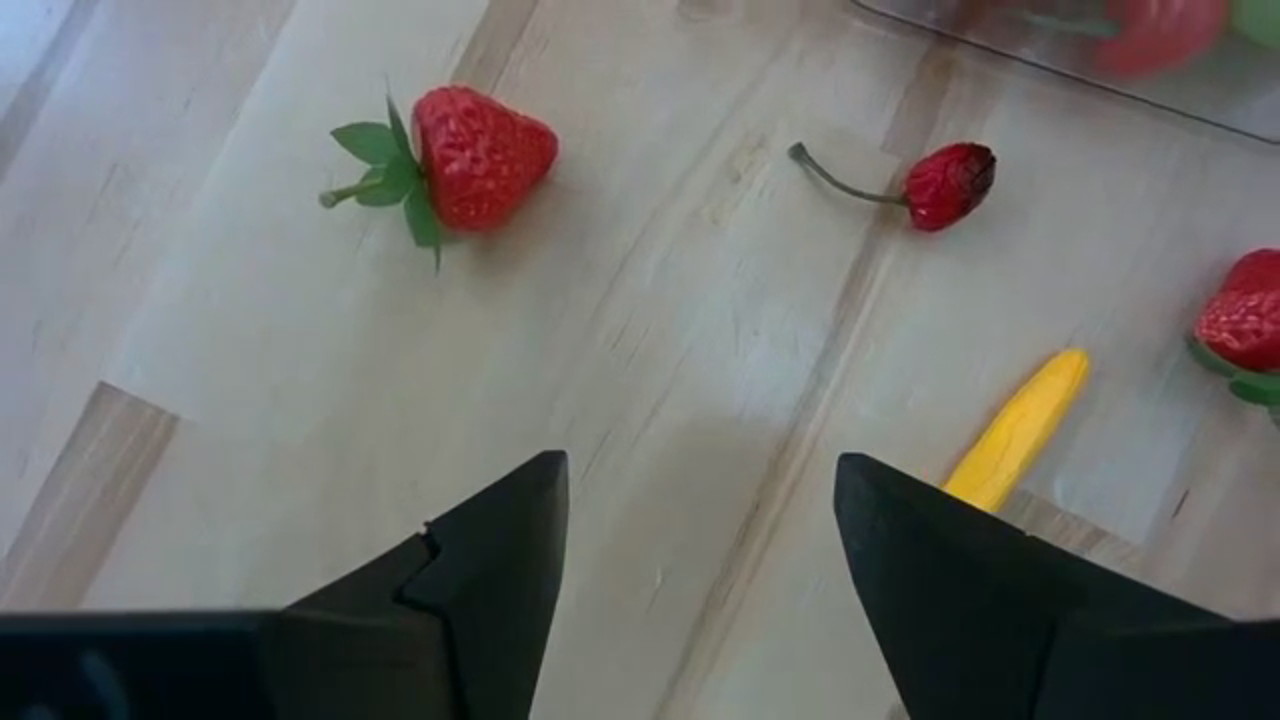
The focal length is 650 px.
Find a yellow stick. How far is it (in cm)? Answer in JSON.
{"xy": [997, 461], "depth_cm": 16.3}
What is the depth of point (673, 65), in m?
0.170
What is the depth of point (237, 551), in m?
0.162
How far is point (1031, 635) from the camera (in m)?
0.061
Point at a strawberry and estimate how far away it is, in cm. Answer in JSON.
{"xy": [487, 149], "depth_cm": 14.1}
